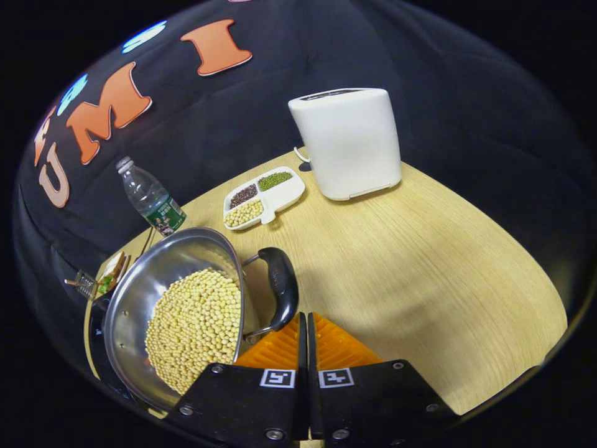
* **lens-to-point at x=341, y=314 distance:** 6 inches
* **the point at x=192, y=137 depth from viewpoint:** 18 inches
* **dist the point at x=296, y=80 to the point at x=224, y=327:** 26 inches
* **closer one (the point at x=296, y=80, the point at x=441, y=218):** the point at x=441, y=218
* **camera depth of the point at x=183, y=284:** 9 inches
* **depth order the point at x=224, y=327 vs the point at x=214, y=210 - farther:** the point at x=214, y=210
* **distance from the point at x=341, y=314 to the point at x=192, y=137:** 24 inches
